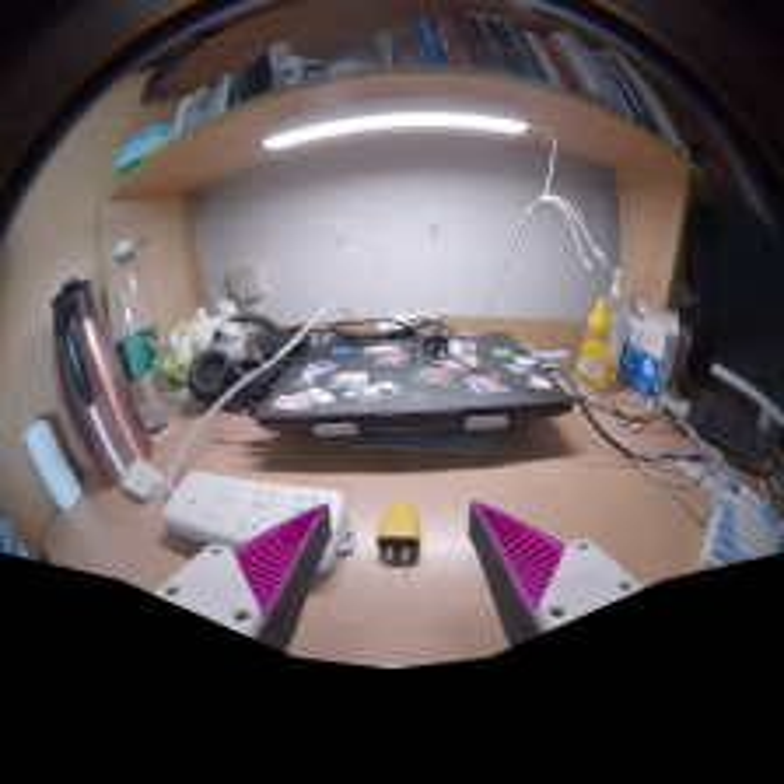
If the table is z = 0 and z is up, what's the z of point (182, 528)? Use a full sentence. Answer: Measured up from the table, point (182, 528) is at 2.2 centimetres.
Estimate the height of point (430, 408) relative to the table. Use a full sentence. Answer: Measured up from the table, point (430, 408) is at 6.0 centimetres.
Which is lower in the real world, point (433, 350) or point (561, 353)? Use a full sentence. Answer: The one that's lower is point (561, 353).
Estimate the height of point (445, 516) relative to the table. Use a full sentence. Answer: Relative to the table, the height of point (445, 516) is 0.0 centimetres.
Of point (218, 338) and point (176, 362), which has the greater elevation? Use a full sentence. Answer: Of point (218, 338) and point (176, 362), point (218, 338) is higher.
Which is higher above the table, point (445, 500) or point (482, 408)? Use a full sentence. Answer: Of point (445, 500) and point (482, 408), point (482, 408) is higher.
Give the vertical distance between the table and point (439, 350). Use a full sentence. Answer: Point (439, 350) is 7.5 centimetres above the table.
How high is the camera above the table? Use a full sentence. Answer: The lens's height over the table is 21.9 centimetres.
